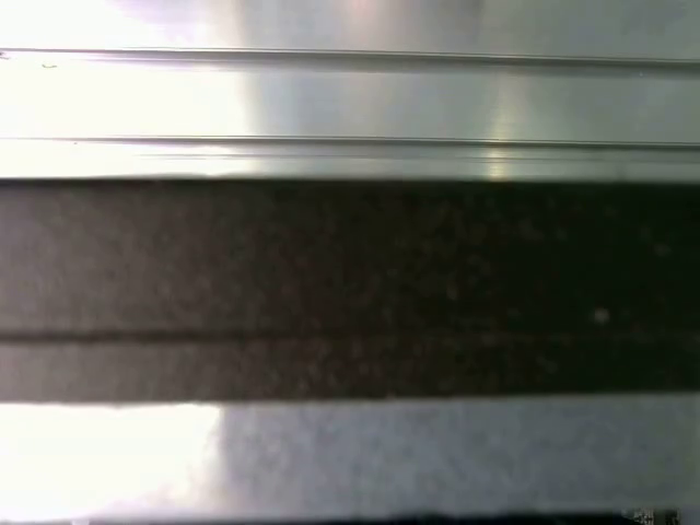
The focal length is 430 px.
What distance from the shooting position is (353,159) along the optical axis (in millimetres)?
196

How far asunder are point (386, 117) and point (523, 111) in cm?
6.3

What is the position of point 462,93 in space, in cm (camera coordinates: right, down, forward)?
(5.1, -7.9, 19.5)

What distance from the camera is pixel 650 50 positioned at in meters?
0.197

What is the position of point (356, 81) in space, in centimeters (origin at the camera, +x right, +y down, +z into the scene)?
(0.3, -8.4, 19.3)

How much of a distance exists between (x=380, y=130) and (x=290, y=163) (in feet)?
0.142

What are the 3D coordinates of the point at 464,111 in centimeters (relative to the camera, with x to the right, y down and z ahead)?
(5.2, -7.1, 19.5)

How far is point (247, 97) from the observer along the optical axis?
0.630 feet

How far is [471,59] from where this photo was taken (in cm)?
19.5

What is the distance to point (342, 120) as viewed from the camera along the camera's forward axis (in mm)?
194

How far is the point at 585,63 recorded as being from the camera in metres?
0.196

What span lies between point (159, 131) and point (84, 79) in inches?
1.56

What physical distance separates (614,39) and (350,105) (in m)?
0.125

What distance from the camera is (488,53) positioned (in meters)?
0.195

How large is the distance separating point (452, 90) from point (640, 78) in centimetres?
8.8

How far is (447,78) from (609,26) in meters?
0.079

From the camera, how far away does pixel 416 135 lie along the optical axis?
196 mm

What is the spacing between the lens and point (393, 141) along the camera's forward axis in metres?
0.196
